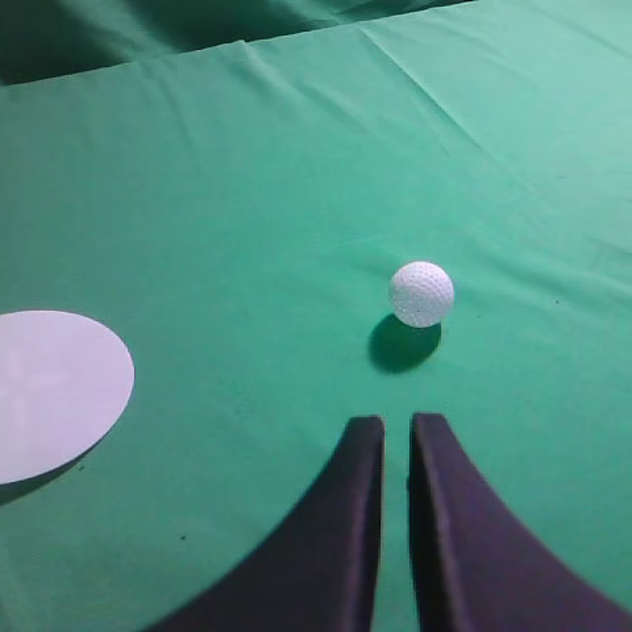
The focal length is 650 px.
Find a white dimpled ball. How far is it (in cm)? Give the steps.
Pixel: (421, 286)
Endpoints: (422, 262), (422, 327)
Span in pixels = 327 - 262 = 65 px
Real span: about 3.8 cm
Distance = focal length * real span / span in pixels = 650 * 3.8 / 65 = 38.0 cm
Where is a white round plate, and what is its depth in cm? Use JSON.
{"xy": [50, 374], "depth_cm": 36.2}
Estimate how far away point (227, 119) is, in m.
0.578
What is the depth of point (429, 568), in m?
0.087
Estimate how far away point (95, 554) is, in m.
0.297
